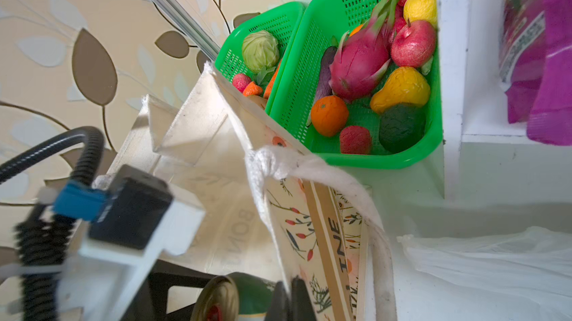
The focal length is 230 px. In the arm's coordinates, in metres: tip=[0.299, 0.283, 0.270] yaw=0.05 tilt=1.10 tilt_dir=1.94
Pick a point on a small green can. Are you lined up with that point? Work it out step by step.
Small green can: at (229, 315)
Spot straight below the gripper: (320, 296)
Offset right in the picture ≈ -0.084 m
Offset up in the picture ≈ -0.010 m
Picture right, in the arm's axes = (cos(yaw), sin(yaw)) = (cos(0.05), sin(0.05)) = (0.999, 0.050)
Picture up, in the arm's axes = (-sin(yaw), cos(yaw)) = (-0.050, 0.999)
Move = offset right × picture right + offset up × picture up = -0.084 × (0.999, 0.050) + (-0.010) × (-0.050, 0.999) = (-0.083, -0.014) m
Target = tip + move = (0.299, 0.283) + (-0.083, -0.014) = (0.216, 0.269) m
Length of the move = √((-0.083)² + (-0.014)²) = 0.084 m
Lined up (within 0.02 m)? 0.084 ≥ 0.02, so no
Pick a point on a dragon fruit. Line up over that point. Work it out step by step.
Dragon fruit: at (359, 67)
Spot straight below the gripper: (320, 296)
Offset right in the picture ≈ 0.031 m
Offset up in the picture ≈ 0.304 m
Picture right, in the arm's axes = (cos(yaw), sin(yaw)) = (cos(0.05), sin(0.05)) = (0.999, 0.050)
Picture up, in the arm's axes = (-sin(yaw), cos(yaw)) = (-0.050, 0.999)
Move = offset right × picture right + offset up × picture up = 0.031 × (0.999, 0.050) + 0.304 × (-0.050, 0.999) = (0.016, 0.305) m
Target = tip + move = (0.299, 0.283) + (0.016, 0.305) = (0.315, 0.588) m
Length of the move = √(0.016² + 0.305²) = 0.305 m
Lined up to begin with (within 0.02 m)? 0.305 ≥ 0.02, so no
